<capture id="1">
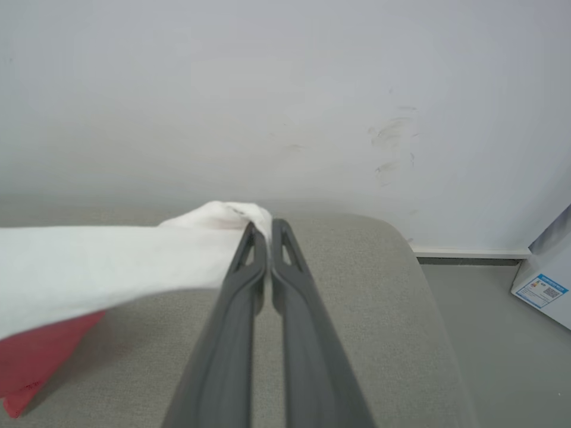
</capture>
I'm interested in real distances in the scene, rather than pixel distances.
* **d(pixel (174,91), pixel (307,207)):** 404mm
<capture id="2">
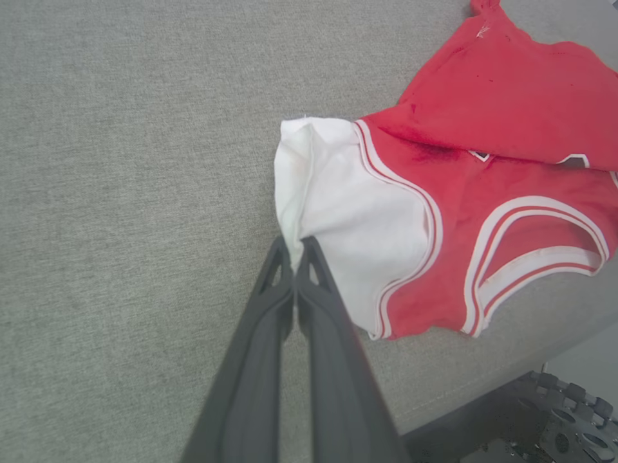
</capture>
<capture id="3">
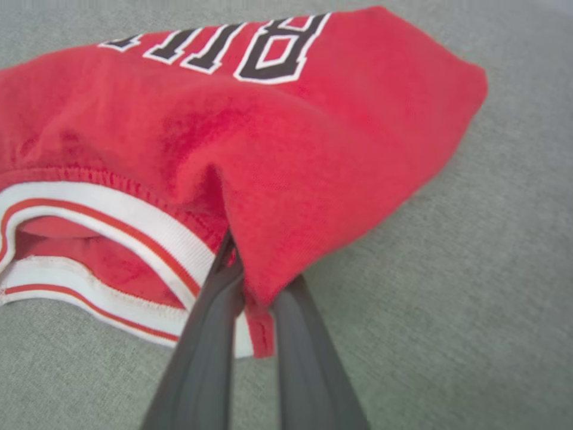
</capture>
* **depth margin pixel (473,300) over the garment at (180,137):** 55mm
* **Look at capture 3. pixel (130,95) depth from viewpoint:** 90mm
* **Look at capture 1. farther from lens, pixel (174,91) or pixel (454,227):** Pixel (454,227)
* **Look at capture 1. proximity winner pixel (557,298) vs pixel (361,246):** Pixel (361,246)
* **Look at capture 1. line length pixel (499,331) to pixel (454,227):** 295mm
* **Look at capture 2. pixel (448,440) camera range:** 411mm
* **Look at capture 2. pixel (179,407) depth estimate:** 165mm
